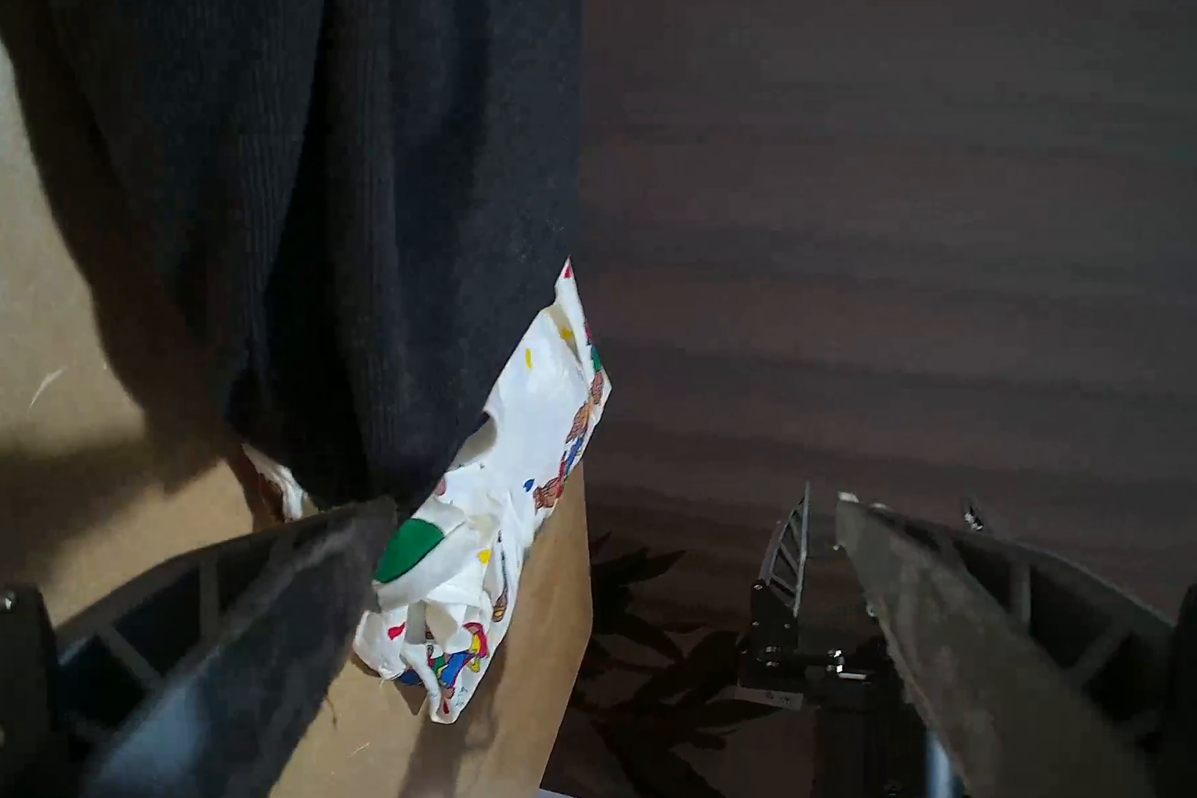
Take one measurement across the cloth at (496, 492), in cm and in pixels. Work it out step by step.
Physical size ≈ 21.8 cm
Edges: (399, 677), (586, 324)
Size in the image = √((586 − 399)² + (677 − 324)²) = 399 px
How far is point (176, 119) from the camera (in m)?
0.114
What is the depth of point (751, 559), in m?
1.370
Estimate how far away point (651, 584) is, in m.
1.477
